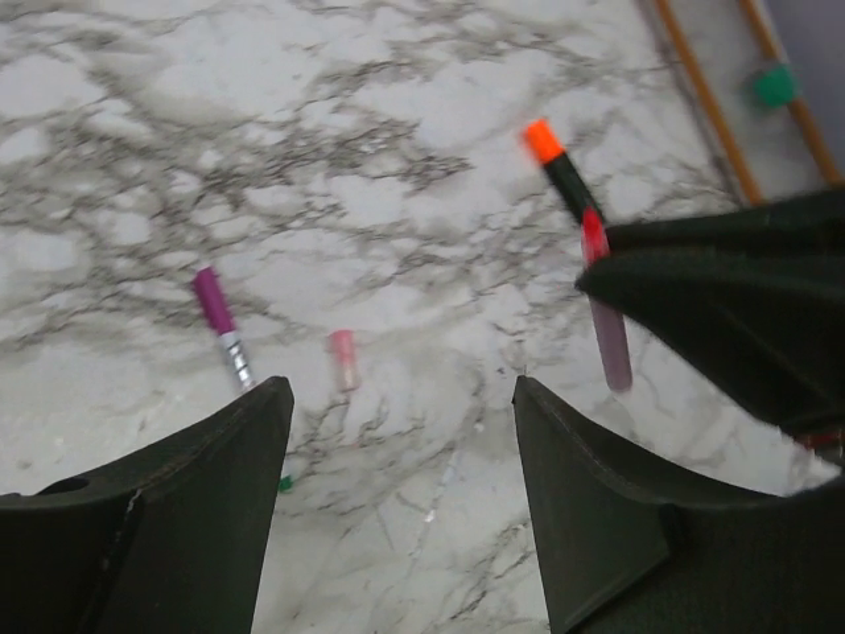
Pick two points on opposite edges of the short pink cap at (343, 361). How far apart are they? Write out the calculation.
True size ≈ 4.2 cm
Opposite edges: (339, 330), (348, 391)
Apparent size = √((348 − 339)² + (391 − 330)²) = 62 px
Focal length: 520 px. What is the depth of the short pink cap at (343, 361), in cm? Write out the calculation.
Distance = focal length × true size ÷ apparent size = 520 × 4.2 ÷ 62 = 35.2 cm
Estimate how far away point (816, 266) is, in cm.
13.1
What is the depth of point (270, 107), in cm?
36.5
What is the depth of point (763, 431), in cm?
50.3
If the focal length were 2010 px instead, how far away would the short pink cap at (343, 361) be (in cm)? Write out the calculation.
Distance = focal length × true size ÷ apparent size = 2010 × 4.2 ÷ 62 = 136.2 cm
